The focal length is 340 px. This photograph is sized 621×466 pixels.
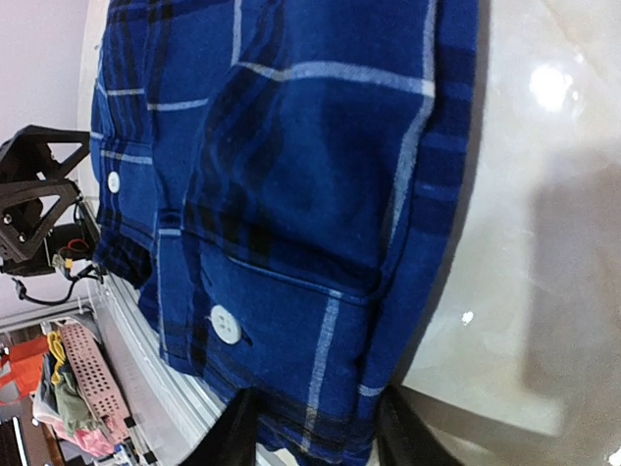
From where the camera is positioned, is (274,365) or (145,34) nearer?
(274,365)

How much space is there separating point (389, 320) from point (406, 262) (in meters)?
0.015

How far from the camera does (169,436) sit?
1.127 feet

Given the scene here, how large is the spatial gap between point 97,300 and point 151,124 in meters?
0.568

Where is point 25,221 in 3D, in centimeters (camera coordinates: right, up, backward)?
(-22.6, 0.9, -19.9)

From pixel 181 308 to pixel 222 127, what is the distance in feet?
0.234

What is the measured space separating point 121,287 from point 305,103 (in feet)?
1.188

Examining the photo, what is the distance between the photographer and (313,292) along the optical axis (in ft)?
0.254

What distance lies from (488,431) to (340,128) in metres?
0.085

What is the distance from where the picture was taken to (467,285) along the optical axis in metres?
0.072

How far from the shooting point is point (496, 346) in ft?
0.222

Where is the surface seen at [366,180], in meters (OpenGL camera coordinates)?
(0.011, 0.011, -0.067)

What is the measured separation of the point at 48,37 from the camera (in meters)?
0.421

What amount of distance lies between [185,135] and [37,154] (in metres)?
0.238

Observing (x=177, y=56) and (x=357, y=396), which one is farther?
(x=177, y=56)

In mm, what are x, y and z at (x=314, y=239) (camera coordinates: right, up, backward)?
(1, -2, -75)

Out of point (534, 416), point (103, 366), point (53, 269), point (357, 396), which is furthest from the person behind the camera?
point (103, 366)

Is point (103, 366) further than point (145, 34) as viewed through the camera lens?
Yes

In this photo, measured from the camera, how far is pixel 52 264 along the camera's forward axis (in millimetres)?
400

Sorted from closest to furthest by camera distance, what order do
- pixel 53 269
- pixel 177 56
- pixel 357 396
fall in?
1. pixel 357 396
2. pixel 177 56
3. pixel 53 269

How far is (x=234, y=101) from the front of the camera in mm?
80

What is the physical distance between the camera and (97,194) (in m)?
0.380

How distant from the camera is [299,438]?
90mm
